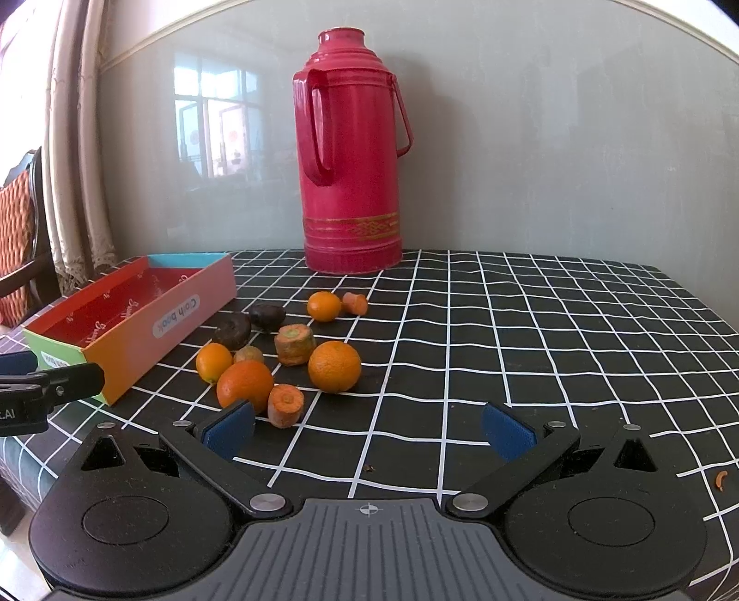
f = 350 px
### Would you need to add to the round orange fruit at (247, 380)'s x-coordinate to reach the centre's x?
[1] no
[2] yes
2

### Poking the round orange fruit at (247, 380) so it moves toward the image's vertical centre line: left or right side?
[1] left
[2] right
1

